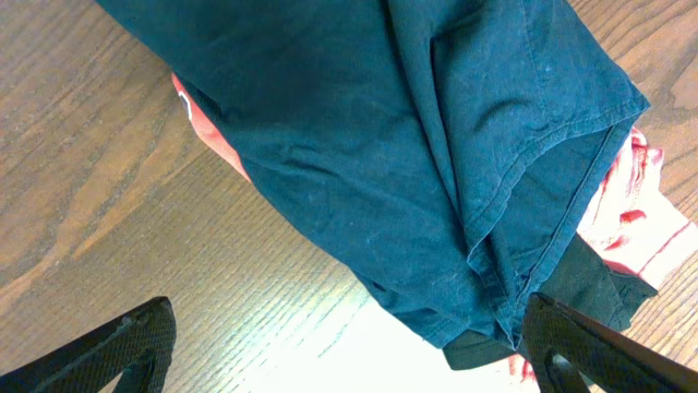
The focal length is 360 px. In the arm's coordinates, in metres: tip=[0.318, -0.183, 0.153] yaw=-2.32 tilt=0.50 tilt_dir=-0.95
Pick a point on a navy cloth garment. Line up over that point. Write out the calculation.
Navy cloth garment: at (425, 119)
Spot straight below the gripper: (321, 257)
Gap right in the image ≈ 0.060 m
Gap up in the image ≈ 0.088 m
Image right, in the arm's axes = (cos(yaw), sin(yaw)) = (cos(-2.32), sin(-2.32)) = (-0.681, -0.732)
Image up, in the arm's axes = (-sin(yaw), cos(yaw)) = (0.732, -0.681)
Move = gap right · image right + gap up · image up = 0.060 · (-0.681, -0.732) + 0.088 · (0.732, -0.681) = (0.024, -0.104) m
Target = tip + move = (0.318, -0.183) + (0.024, -0.104) = (0.342, -0.287) m
Length of the move = √(0.024² + (-0.104)²) = 0.107 m
Lined up before moving (within 0.02 m)? 0.107 ≥ 0.02, so no
